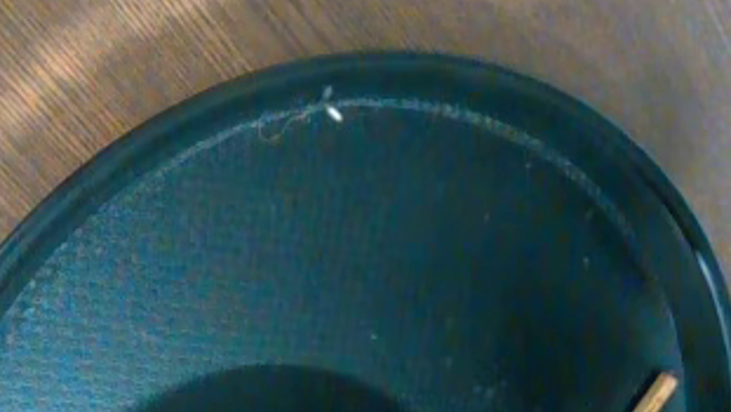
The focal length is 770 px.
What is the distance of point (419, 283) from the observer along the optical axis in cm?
30.5

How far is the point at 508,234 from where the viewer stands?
32.1cm

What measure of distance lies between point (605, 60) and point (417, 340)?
14.0cm

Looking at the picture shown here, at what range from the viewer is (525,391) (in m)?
0.34

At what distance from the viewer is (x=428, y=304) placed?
308 mm

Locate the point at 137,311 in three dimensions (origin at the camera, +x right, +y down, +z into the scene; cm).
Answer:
(-7.9, 3.6, 25.4)

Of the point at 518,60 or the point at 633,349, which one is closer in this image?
the point at 518,60

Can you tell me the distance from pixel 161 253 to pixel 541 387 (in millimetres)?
178

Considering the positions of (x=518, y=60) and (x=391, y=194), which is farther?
(x=518, y=60)

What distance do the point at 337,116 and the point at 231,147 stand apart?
1.62 inches

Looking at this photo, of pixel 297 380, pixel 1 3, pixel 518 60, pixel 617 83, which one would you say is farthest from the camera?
pixel 617 83

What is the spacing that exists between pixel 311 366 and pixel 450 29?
138mm

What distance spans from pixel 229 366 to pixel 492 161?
0.427 ft

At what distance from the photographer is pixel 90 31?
24.0 cm

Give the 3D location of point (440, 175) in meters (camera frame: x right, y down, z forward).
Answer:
(0.028, -0.011, 0.303)

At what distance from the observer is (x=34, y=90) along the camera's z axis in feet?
0.77

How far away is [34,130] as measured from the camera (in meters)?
0.23

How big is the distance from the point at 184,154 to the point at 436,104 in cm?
9.7

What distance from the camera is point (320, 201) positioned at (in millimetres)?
281

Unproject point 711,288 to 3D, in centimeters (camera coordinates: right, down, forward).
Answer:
(14.7, 3.6, 35.3)

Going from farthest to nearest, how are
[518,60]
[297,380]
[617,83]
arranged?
[617,83] → [518,60] → [297,380]

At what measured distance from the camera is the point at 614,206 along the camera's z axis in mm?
339

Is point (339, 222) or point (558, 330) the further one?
point (558, 330)
